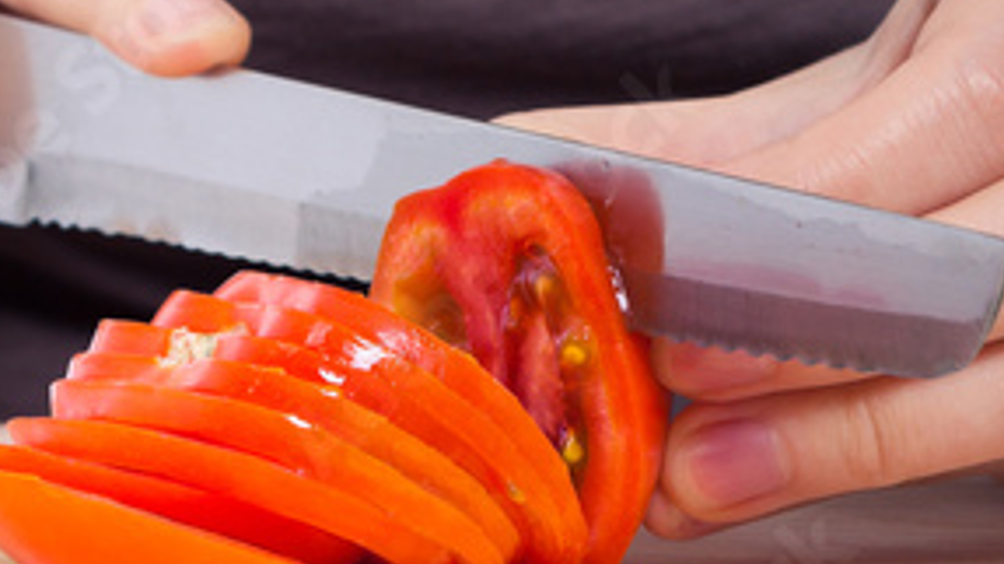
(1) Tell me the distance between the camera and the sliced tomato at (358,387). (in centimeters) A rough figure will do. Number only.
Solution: 49
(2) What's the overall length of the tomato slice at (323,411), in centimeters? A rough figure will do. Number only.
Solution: 7
